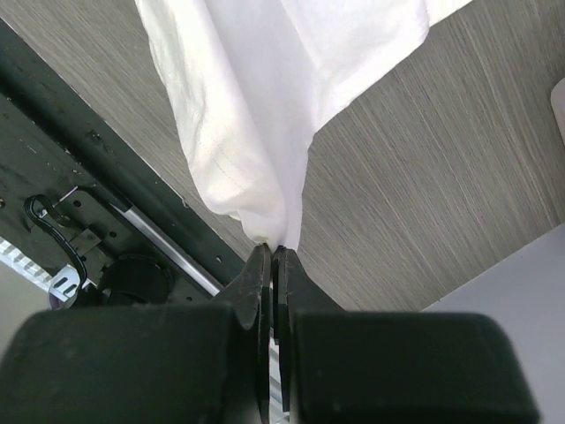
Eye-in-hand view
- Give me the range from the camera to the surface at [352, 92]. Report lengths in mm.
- It's about 268 mm away.
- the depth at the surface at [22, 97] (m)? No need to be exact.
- Estimated at 0.27 m.
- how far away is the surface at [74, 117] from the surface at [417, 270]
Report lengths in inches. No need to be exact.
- It comes to 15 in.
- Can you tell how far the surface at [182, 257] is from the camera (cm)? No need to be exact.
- Close to 35 cm.
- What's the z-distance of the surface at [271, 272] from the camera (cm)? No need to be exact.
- Its depth is about 11 cm.
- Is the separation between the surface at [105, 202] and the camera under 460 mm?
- Yep.
